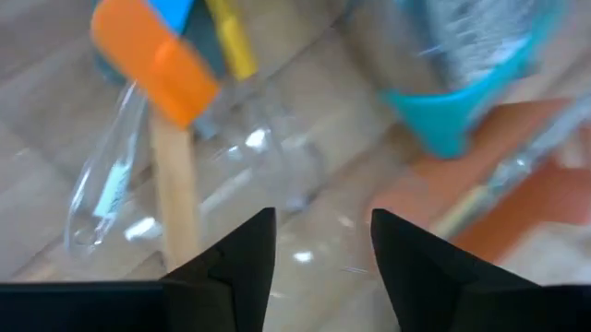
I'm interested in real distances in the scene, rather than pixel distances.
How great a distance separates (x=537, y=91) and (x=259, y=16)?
0.317m

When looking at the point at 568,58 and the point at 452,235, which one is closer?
the point at 452,235

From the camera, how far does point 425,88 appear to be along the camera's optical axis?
0.196 m

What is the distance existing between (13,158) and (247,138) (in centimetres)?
13.5

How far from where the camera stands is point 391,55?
0.209 meters

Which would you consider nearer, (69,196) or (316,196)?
(69,196)

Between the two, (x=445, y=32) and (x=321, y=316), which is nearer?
(x=445, y=32)

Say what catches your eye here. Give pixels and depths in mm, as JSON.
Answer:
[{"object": "orange-headed spatula", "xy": [159, 66], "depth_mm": 132}]

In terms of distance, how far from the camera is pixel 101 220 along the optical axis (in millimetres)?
193

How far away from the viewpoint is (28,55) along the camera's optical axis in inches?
6.28

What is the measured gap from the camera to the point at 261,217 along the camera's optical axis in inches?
3.76

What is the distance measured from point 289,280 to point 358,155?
0.410ft

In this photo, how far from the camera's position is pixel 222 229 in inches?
8.91

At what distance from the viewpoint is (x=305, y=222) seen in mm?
253

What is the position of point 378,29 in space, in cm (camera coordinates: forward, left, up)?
(19.1, -5.1, 9.0)

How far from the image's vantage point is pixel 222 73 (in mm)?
199

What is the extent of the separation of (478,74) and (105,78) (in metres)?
0.220

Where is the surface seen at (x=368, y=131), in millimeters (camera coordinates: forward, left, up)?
(254, -60, 32)
